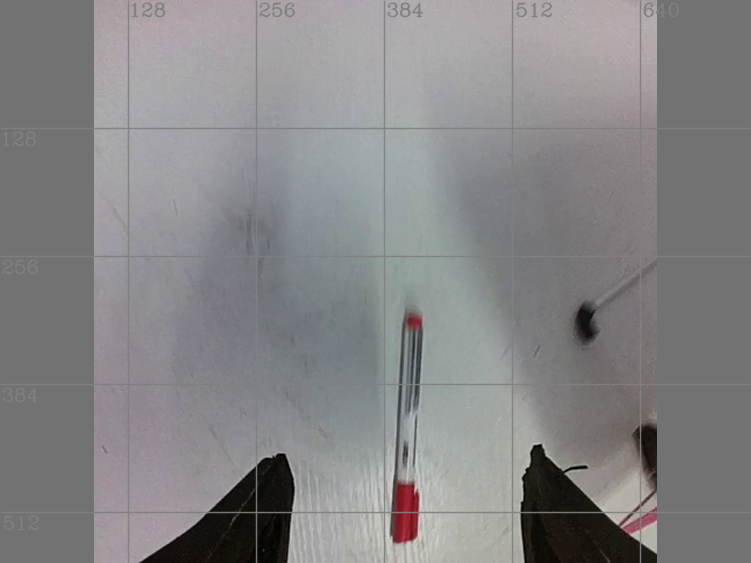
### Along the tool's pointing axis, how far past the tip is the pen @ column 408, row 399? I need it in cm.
The forward distance from the fingertips along the gripper's pointing direction to the pen @ column 408, row 399 is 11.6 centimeters.

